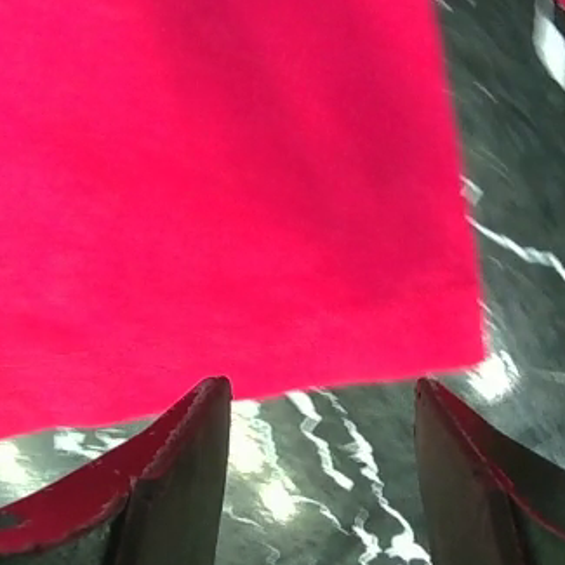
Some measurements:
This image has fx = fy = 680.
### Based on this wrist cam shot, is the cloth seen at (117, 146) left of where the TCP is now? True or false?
true

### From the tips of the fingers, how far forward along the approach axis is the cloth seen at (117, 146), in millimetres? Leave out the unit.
62

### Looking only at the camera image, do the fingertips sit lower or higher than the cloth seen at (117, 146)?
lower

